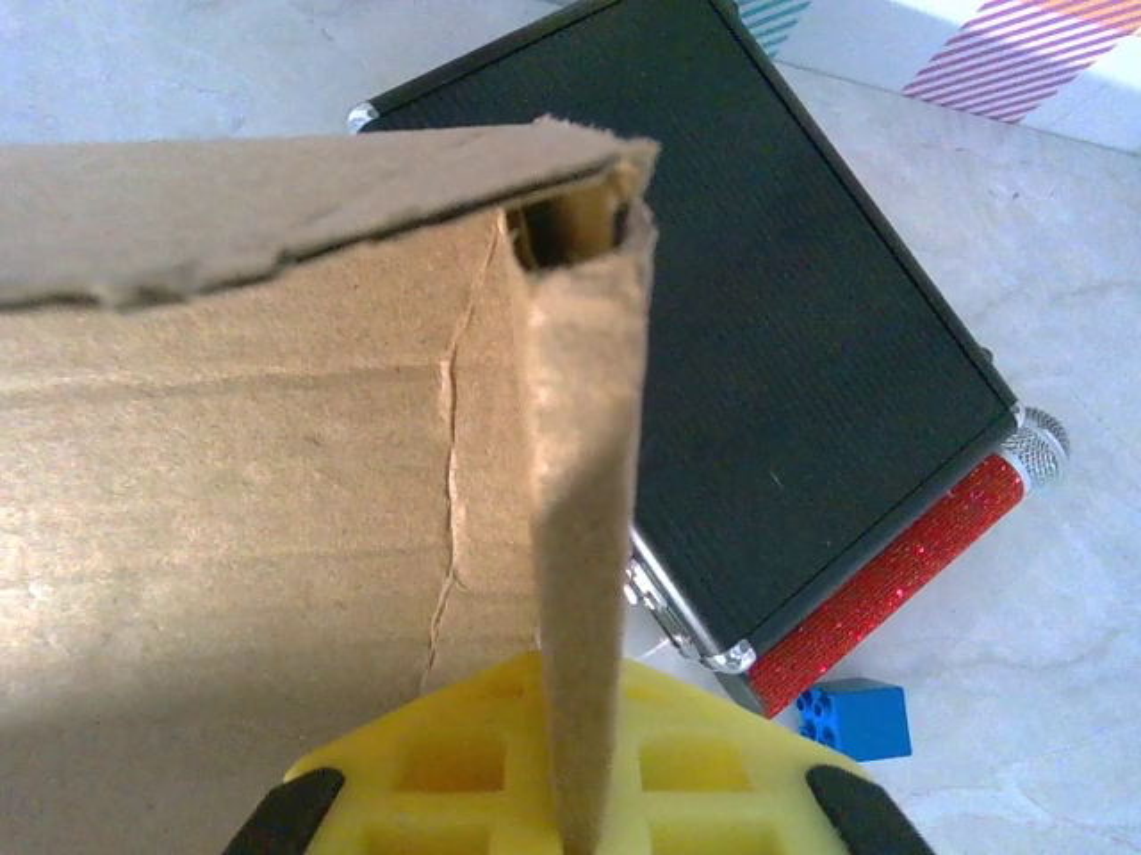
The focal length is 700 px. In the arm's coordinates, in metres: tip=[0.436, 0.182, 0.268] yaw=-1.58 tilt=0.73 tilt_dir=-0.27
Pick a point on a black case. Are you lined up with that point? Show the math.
Black case: pixel (822, 396)
Where the gripper would land if lowered vertically: (449, 630)
Offset right in the image ~ 0.160 m
Offset up in the image ~ 0.103 m
Image right, in the arm's axes = (cos(yaw), sin(yaw)) = (cos(-1.58), sin(-1.58)) = (-0.009, -1.000)
Image up, in the arm's axes = (-sin(yaw), cos(yaw)) = (1.000, -0.009)
Move = offset right * image right + offset up * image up = 0.160 * (-0.009, -1.000) + 0.103 * (1.000, -0.009) = (0.102, -0.161) m
New position = tip + move = (0.436, 0.182) + (0.102, -0.161) = (0.538, 0.021) m
Length of the move = sqrt(0.102**2 + (-0.161)**2) = 0.191 m
Lined up (within 0.02 m)? 0.191 >= 0.02, so no
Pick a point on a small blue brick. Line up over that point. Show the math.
Small blue brick: pixel (858, 716)
Where the gripper would land if lowered vertically: (449, 630)
Offset right in the image ~ 0.191 m
Offset up in the image ~ -0.041 m
Image right, in the arm's axes = (cos(yaw), sin(yaw)) = (cos(-1.58), sin(-1.58)) = (-0.009, -1.000)
Image up, in the arm's axes = (-sin(yaw), cos(yaw)) = (1.000, -0.009)
Move = offset right * image right + offset up * image up = 0.191 * (-0.009, -1.000) + (-0.041) * (1.000, -0.009) = (-0.043, -0.191) m
New position = tip + move = (0.436, 0.182) + (-0.043, -0.191) = (0.393, -0.009) m
Length of the move = sqrt((-0.043)**2 + (-0.191)**2) = 0.196 m
Already lined up (within 0.02 m)? 0.196 >= 0.02, so no
